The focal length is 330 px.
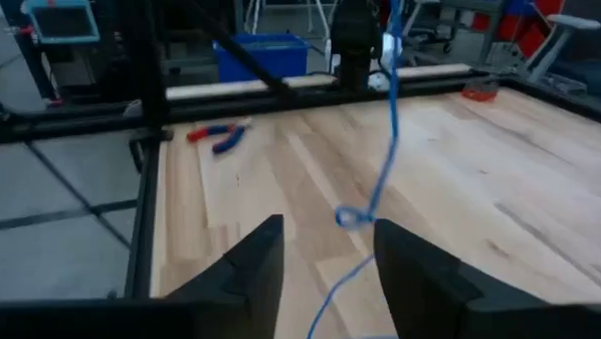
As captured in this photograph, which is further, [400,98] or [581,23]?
[581,23]

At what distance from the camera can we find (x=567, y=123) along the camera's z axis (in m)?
0.553

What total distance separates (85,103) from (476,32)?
3.487m

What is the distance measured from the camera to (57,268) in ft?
3.916

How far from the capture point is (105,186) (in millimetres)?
1615

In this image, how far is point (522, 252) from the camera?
0.302 m

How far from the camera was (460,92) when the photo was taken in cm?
67.3

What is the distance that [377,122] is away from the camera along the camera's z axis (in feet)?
1.793

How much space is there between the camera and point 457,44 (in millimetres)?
3849

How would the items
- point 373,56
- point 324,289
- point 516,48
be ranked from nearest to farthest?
point 324,289 < point 373,56 < point 516,48

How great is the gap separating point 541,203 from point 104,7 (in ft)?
7.398

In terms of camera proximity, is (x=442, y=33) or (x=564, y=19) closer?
(x=564, y=19)

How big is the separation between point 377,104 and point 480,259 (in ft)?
1.231

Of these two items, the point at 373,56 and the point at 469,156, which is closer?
the point at 469,156

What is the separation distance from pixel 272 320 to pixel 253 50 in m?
1.864

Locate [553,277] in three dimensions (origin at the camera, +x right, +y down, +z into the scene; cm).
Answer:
(22.0, 9.4, 27.9)

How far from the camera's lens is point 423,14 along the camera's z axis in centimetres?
340.7

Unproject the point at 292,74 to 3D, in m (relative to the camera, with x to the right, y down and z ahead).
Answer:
(-0.045, -0.560, 1.941)

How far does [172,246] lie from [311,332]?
0.154 metres

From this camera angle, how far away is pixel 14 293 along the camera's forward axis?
43.35 inches

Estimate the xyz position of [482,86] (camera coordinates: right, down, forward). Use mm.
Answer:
(369, -169, 656)

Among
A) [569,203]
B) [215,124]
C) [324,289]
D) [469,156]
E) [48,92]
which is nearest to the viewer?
[324,289]

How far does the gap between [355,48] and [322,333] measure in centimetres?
48.2
